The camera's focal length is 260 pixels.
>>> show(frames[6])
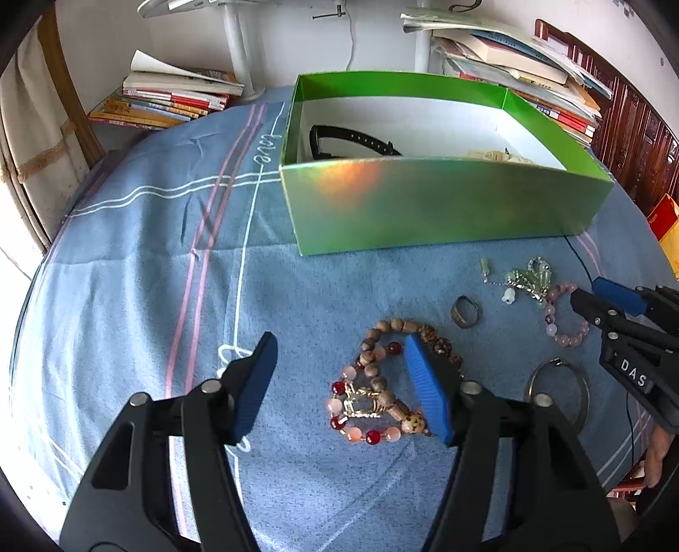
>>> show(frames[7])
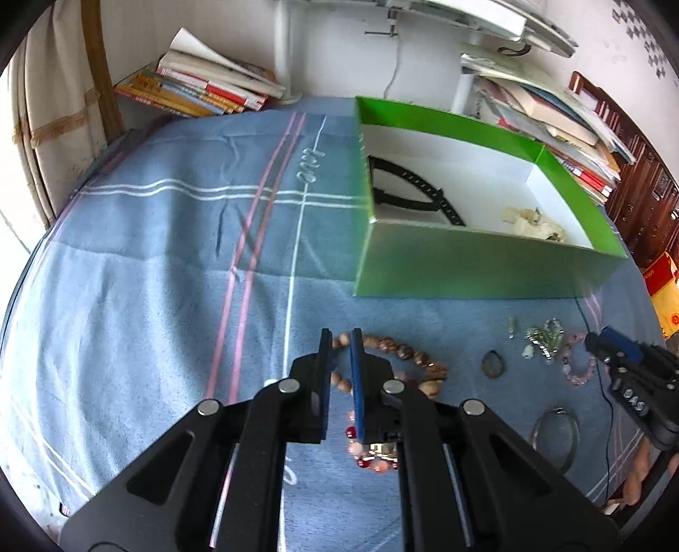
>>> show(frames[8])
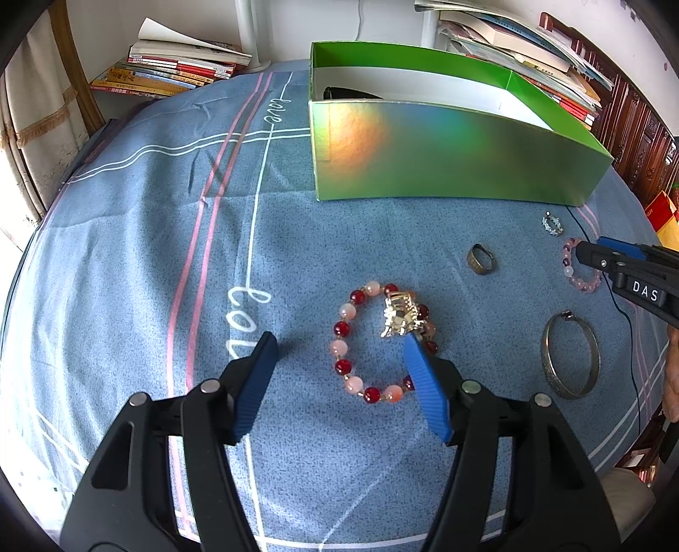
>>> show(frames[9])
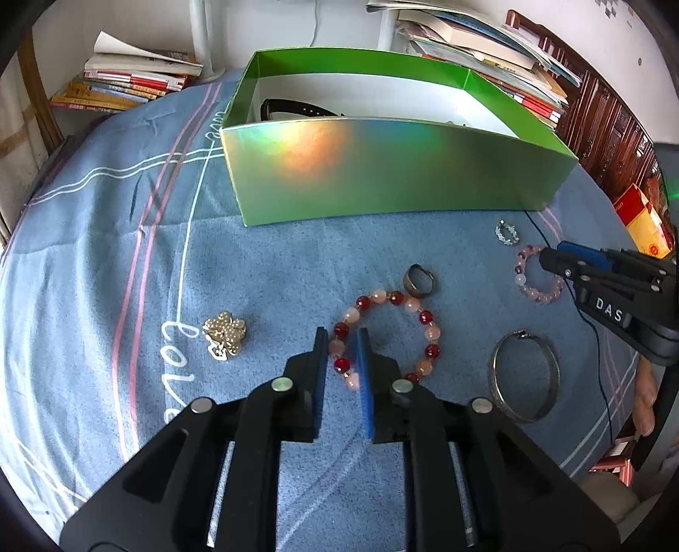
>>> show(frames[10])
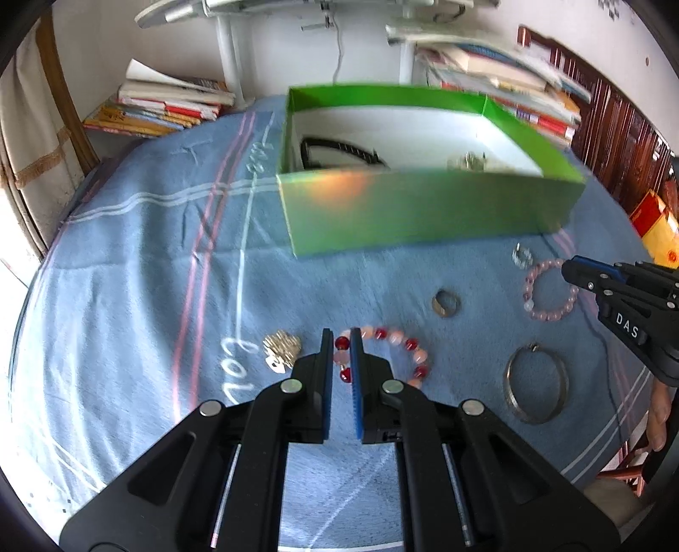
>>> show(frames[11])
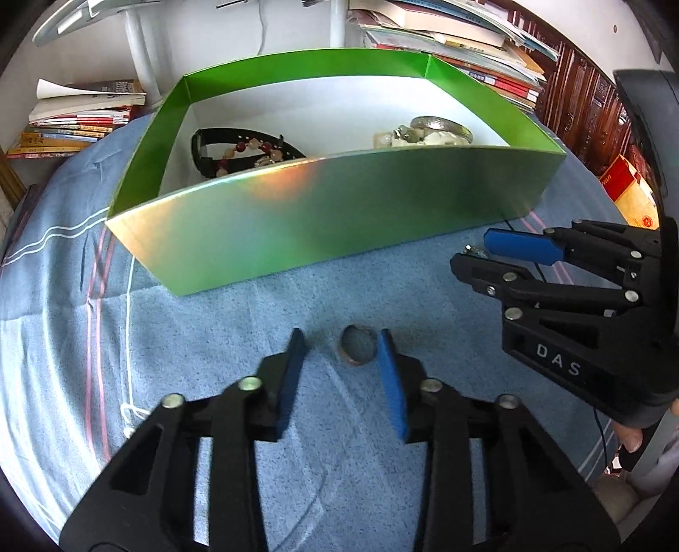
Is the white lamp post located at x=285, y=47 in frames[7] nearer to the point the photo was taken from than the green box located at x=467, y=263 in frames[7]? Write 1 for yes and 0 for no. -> 0
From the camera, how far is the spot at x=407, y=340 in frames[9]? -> 134 mm.
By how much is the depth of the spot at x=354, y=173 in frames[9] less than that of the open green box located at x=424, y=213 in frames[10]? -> 33 mm.
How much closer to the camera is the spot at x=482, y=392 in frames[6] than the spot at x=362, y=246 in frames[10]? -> 127 mm.
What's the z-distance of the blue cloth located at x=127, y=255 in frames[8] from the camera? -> 154 mm.
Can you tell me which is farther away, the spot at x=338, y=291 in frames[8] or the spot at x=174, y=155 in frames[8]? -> The spot at x=174, y=155 in frames[8].
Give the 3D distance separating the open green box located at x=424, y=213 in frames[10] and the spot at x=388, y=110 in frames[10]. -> 203 mm.
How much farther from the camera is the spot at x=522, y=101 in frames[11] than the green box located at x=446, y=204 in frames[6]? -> 152 mm.
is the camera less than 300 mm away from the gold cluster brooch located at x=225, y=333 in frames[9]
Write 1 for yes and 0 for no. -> 1
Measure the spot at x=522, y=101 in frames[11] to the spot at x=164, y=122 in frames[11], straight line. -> 506 mm.
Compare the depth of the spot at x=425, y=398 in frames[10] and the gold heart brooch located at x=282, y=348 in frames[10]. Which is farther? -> The gold heart brooch located at x=282, y=348 in frames[10].
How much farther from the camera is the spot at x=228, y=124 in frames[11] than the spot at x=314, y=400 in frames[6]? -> 103 mm.
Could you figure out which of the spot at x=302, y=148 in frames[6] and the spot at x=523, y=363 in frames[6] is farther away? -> The spot at x=302, y=148 in frames[6].
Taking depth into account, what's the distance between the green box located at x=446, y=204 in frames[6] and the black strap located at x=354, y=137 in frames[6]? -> 128 mm.
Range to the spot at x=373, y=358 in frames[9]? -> 98 mm.
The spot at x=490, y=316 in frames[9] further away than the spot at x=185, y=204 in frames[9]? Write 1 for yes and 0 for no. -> 0
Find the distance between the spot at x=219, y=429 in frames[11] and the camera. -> 54 mm.
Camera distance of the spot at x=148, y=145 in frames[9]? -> 220 mm.
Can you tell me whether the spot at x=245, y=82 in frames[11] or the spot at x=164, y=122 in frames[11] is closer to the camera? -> The spot at x=164, y=122 in frames[11].
